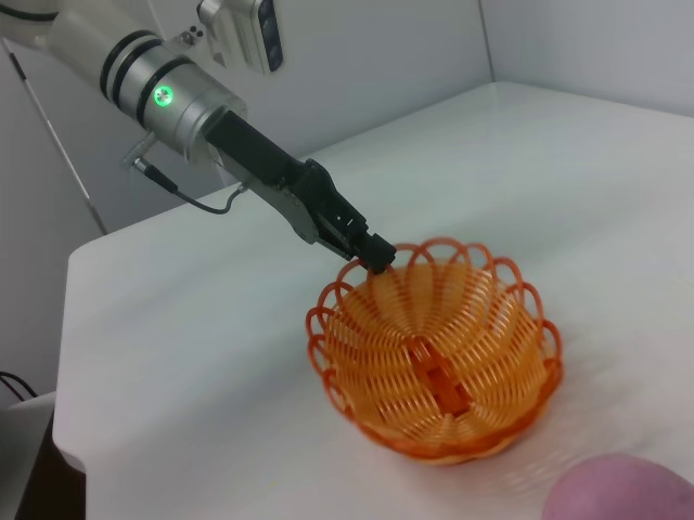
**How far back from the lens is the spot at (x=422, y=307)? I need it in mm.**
419

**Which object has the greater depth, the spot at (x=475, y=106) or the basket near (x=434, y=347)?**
spot at (x=475, y=106)

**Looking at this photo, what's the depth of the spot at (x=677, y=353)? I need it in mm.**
343

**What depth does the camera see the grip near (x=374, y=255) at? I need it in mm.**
423

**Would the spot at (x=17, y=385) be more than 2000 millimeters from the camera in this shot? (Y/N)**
N

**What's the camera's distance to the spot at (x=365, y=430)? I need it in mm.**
310

